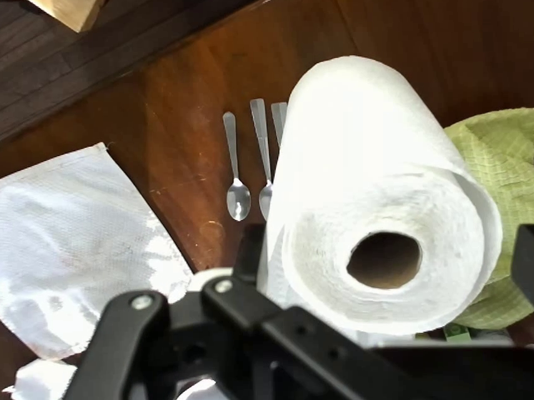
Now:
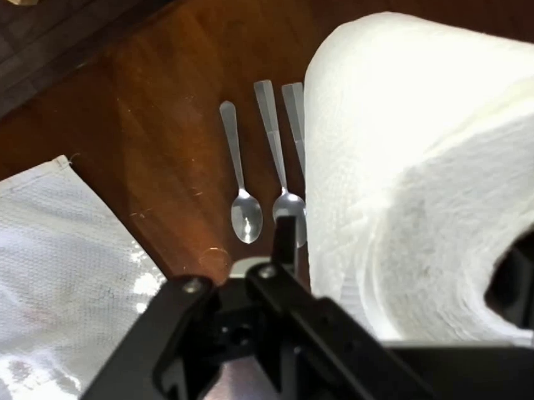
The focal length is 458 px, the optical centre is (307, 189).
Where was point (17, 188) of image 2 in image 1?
[65, 164]
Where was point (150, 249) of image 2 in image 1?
[162, 218]
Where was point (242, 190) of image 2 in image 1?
[236, 180]
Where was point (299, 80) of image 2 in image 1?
[284, 101]
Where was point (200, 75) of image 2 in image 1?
[210, 91]
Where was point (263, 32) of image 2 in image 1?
[260, 63]
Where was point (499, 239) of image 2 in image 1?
[353, 238]
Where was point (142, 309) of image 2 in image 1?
[153, 263]
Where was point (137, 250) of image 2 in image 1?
[152, 218]
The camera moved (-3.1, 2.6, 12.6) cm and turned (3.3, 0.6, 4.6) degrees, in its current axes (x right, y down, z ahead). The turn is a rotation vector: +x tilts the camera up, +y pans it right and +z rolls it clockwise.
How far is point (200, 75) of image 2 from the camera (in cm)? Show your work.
Same point in image 1: (210, 91)
Lens distortion: small
Corrected for the turn = (210, 91) rotated by (-3.3, -0.6, -4.6) degrees = (200, 126)
Parallax in y = 126 - 75 = 51 px
Pixels from centre = 126 - 189 = -63 px
Depth = (focal length × move down - pixels from centre × move ahead) / parallax = (458 × 2.6 - (-63) × 12.6) / 51 = (1190.8 - (-793.8)) / 51 = 1984.6 / 51 = 38.9 cm
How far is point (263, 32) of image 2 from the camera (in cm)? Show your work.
Same point in image 1: (260, 63)
Lens distortion: small
Corrected for the turn = (260, 63) rotated by (-3.3, -0.6, -4.6) degrees = (247, 95)
Parallax in y = 95 - 32 = 63 px
Pixels from centre = 95 - 189 = -94 px
Depth = (focal length × move down - pixels from centre × move ahead) / parallax = (458 × 2.6 - (-94) × 12.6) / 63 = (1190.8 - (-1184.4)) / 63 = 2375.2 / 63 = 37.7 cm
